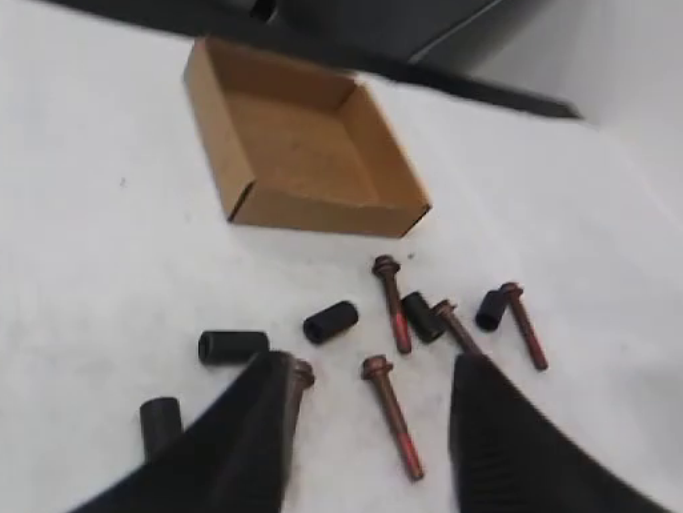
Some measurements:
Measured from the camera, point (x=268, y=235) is 17.2 in away.
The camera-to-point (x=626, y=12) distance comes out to 34.8 in.
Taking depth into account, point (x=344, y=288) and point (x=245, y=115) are 6.6 in apart.
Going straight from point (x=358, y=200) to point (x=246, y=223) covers 4.4 in.
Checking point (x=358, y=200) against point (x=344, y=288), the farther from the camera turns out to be point (x=358, y=200).
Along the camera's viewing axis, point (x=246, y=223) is 16.9 in out.
